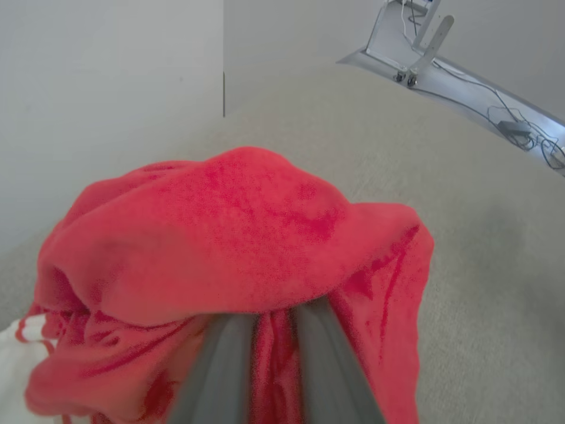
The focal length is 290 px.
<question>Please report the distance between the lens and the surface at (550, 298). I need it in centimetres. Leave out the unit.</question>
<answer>30.9</answer>
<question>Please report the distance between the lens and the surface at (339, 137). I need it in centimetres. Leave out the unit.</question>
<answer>41.6</answer>
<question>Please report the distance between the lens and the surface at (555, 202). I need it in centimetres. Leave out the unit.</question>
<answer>42.5</answer>
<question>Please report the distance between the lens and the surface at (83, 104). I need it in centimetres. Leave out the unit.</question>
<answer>35.3</answer>
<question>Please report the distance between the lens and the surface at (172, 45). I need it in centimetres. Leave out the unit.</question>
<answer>41.2</answer>
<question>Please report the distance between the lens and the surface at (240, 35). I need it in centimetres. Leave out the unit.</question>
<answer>51.1</answer>
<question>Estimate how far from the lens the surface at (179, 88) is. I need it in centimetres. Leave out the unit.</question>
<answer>46.5</answer>
